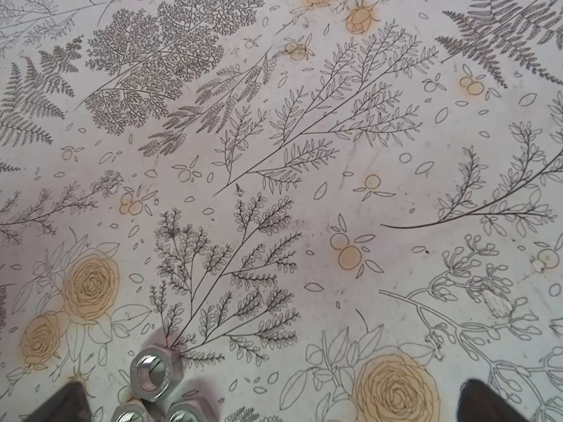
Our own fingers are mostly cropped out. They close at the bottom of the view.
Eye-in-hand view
offset from gripper axis to the floral table cover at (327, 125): 3.1 centimetres right, 1.7 centimetres up
the silver nut at (158, 364) left/right of gripper: left
tool tip to the silver nut at (158, 364) along axis: 8.4 centimetres
fingertip plane to the floral table cover: 16.5 centimetres
